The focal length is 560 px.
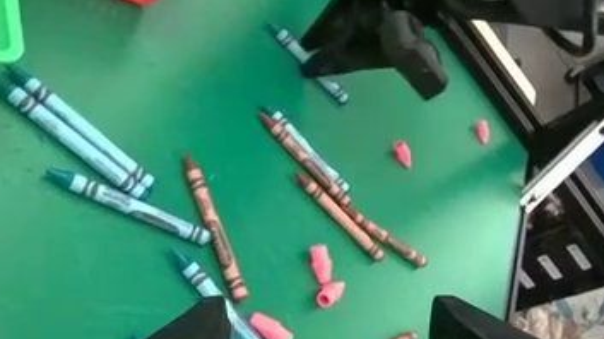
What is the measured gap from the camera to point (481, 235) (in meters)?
0.559

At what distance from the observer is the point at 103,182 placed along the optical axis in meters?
0.283

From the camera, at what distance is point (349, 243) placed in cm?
40.7

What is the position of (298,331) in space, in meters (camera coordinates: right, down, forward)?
(-0.002, 0.099, 0.333)

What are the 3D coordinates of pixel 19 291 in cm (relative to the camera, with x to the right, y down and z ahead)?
(-12.3, 5.3, 23.0)

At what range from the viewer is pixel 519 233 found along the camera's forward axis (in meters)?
0.624

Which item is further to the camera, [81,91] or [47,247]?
[81,91]

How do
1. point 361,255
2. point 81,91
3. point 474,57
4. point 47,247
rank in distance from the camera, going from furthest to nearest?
point 474,57
point 361,255
point 81,91
point 47,247

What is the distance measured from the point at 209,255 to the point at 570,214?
2.015ft

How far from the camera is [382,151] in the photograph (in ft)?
1.624

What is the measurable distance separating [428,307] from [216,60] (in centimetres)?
25.0

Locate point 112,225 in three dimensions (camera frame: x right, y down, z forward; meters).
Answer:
(-0.097, 0.028, 0.277)

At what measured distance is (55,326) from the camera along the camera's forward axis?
234 millimetres

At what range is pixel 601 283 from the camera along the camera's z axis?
79.2 cm

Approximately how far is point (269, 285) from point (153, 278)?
0.080 m

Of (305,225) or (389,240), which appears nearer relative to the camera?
(305,225)

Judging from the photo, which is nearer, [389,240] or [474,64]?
[389,240]

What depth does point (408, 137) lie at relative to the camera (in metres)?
0.539

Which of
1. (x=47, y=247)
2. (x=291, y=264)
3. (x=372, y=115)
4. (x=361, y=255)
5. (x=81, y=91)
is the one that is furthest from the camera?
(x=372, y=115)

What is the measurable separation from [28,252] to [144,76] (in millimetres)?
139

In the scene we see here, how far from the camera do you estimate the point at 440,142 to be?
586mm

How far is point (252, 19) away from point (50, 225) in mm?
254
